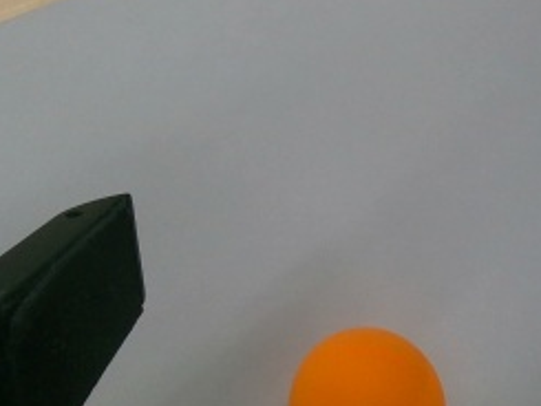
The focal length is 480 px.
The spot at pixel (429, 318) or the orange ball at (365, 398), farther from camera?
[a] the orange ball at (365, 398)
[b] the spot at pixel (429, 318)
[b]
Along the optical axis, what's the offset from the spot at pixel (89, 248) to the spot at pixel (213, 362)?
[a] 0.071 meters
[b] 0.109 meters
[a]
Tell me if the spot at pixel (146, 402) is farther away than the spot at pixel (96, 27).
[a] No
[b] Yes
[a]
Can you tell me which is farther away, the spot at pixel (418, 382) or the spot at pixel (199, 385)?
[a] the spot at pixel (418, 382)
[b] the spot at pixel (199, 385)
[b]
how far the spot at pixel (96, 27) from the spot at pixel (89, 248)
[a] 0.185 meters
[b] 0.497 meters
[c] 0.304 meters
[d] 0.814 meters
[a]
